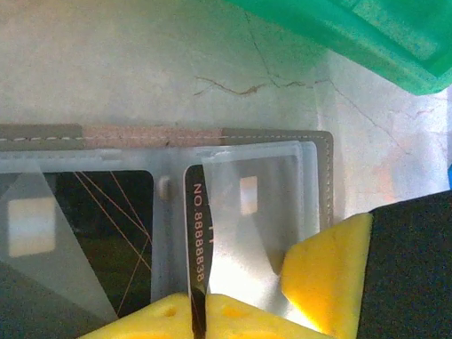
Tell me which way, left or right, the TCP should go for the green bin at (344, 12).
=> Looks like right.
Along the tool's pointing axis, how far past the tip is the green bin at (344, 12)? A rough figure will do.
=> Roughly 1 inch.
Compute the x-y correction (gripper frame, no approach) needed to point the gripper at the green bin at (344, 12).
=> It's 3.5 centimeters right and 7.2 centimeters up in the gripper's frame.
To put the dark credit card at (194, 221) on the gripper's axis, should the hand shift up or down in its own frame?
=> It's up.
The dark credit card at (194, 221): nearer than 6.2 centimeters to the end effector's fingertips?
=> yes
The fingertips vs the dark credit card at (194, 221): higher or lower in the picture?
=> The fingertips are lower in the picture.
